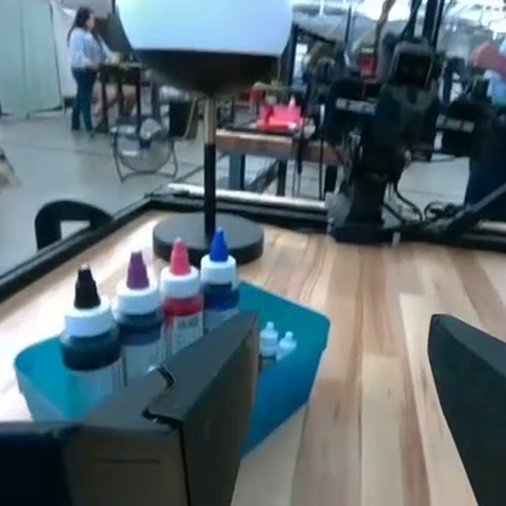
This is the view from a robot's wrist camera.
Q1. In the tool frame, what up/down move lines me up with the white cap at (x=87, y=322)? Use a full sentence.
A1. For the arm to point straight at the white cap at (x=87, y=322), its up/down shift in the end effector's frame is 7.4 cm down.

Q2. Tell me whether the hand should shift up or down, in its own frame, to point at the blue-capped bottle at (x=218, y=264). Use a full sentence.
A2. In gripper coordinates, pointing straight at the blue-capped bottle at (x=218, y=264) requires the gripper to move down.

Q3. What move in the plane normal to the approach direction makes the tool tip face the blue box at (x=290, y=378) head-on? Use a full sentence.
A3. Along its own axes, the gripper should go toward the blue box by 2.5 cm to the left and 13.5 cm down.

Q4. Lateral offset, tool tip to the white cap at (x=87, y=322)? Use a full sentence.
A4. Centering the tool tip on the white cap at (x=87, y=322) calls for a sideways translation of 14.4 cm to the left.

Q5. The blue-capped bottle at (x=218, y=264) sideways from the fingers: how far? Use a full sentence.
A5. The lateral offset of the blue-capped bottle at (x=218, y=264) from the gripper fingertips is 8.3 cm to the left.

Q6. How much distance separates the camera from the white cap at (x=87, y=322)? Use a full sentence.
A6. The image puts the white cap at (x=87, y=322) at a depth of 27.1 cm.

